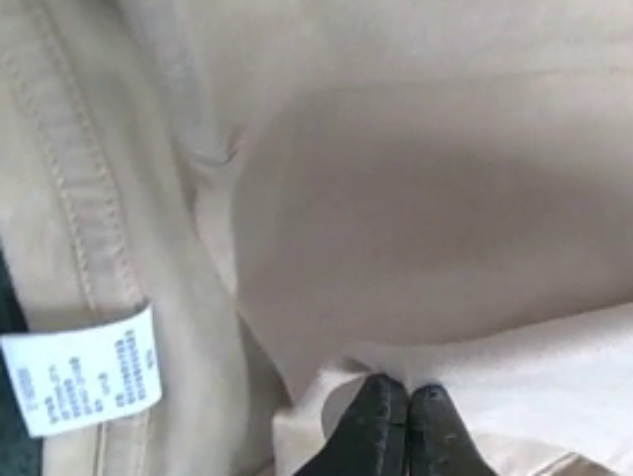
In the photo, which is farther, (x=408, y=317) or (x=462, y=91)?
(x=408, y=317)

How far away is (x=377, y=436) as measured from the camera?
0.355ft

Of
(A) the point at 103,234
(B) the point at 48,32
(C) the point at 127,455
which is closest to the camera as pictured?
(B) the point at 48,32

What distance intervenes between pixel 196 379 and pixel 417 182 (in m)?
0.071

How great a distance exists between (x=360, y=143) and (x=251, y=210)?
0.028 meters

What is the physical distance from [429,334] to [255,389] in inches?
1.85

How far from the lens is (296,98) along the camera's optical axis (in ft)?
0.645

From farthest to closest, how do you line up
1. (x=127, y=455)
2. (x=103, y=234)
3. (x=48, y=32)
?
1. (x=127, y=455)
2. (x=103, y=234)
3. (x=48, y=32)

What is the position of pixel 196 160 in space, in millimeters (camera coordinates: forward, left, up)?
(193, 24, 16)

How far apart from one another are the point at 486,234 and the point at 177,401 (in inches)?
3.43

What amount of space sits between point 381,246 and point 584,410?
85 mm

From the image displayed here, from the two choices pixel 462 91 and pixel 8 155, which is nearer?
pixel 8 155

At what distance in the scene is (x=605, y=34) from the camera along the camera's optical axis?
0.692ft

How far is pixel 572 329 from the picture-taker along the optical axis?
23.9 centimetres

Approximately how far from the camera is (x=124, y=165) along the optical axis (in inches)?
7.56

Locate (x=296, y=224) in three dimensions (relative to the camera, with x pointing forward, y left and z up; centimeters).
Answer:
(21.4, 0.4, 0.3)

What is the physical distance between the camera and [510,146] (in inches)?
8.76

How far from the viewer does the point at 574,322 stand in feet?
0.792

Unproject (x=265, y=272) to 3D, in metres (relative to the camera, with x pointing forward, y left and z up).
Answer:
(0.219, 0.011, -0.008)

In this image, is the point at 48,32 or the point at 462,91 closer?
the point at 48,32

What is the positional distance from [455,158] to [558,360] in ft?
0.204

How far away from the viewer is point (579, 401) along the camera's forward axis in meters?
0.256

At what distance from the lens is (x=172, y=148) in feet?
0.638
